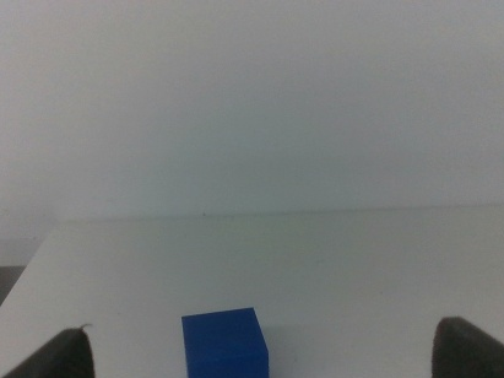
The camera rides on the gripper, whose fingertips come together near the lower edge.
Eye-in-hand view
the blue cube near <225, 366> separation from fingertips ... 22 centimetres
